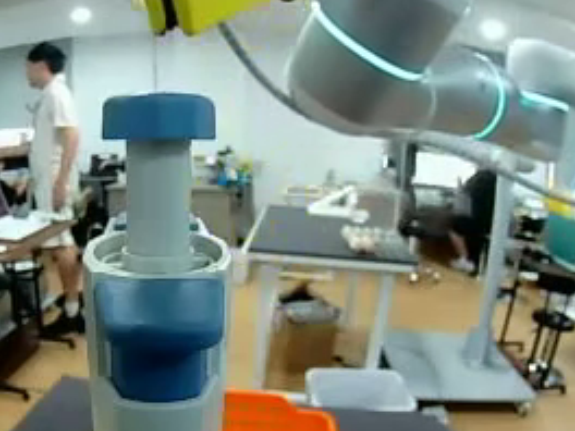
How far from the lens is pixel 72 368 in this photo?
6.985 feet

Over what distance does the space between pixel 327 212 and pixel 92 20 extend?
352.1 cm

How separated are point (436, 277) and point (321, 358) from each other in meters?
2.480

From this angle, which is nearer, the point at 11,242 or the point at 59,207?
the point at 11,242

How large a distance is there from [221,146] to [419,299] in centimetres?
278.3

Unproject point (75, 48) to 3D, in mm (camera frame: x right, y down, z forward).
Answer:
(-2509, -2188, 5128)

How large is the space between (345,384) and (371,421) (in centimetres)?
108.2

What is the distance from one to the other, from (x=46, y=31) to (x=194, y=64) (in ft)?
5.934

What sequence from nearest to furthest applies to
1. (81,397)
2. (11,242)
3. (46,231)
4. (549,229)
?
(81,397), (11,242), (46,231), (549,229)

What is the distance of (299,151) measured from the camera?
17.437ft

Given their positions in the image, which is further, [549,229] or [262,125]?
[262,125]

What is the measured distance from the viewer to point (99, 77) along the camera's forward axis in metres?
5.187

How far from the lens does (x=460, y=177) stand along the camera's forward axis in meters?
5.168

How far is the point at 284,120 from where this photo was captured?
17.291 feet

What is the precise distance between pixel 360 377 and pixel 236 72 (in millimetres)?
4167

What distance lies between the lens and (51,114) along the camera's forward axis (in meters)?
2.306

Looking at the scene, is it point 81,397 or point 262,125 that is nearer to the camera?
point 81,397

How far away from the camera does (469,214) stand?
4.807m

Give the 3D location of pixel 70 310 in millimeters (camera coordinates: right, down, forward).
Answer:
(-1317, 577, 2570)

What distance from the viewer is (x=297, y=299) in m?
2.670

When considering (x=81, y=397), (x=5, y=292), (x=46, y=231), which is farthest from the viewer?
(x=5, y=292)

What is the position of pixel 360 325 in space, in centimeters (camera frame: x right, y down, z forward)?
(51.5, 72.1, 306.8)

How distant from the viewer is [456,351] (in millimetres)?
2545
